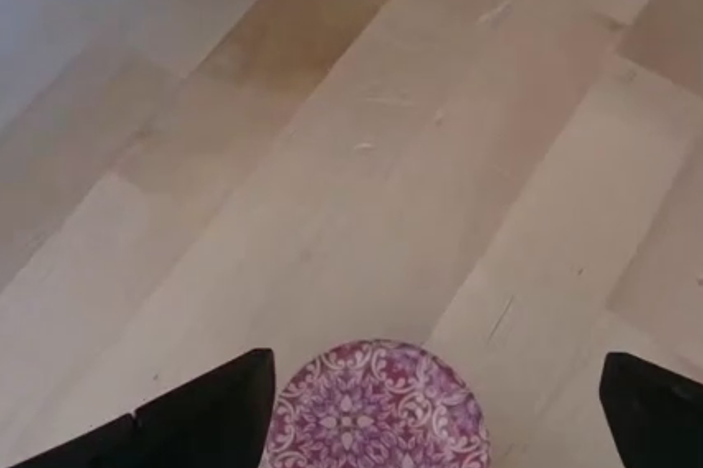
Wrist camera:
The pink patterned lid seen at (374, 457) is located five centimetres from the end effector's fingertips.
